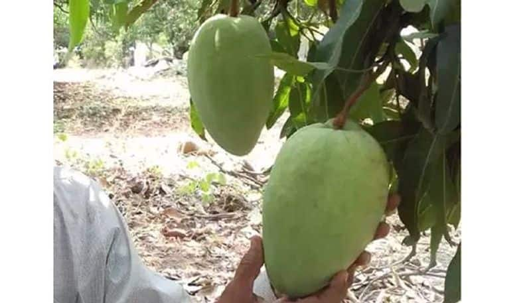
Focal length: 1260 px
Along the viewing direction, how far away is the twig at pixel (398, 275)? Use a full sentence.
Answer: From the viewpoint of this photo, the twig at pixel (398, 275) is 353.6 cm away.
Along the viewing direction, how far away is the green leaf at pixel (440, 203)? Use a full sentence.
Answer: From the viewpoint of this photo, the green leaf at pixel (440, 203) is 149.2 cm away.
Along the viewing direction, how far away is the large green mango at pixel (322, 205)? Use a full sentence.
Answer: From the viewpoint of this photo, the large green mango at pixel (322, 205) is 134.9 cm away.
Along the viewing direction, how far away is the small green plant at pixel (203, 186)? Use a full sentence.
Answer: From the viewpoint of this photo, the small green plant at pixel (203, 186) is 442.2 cm away.
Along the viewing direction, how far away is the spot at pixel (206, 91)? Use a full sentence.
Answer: From the viewpoint of this photo, the spot at pixel (206, 91) is 161.7 cm away.
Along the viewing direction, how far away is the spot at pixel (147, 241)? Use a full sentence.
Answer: From the viewpoint of this photo, the spot at pixel (147, 241) is 414.7 cm away.
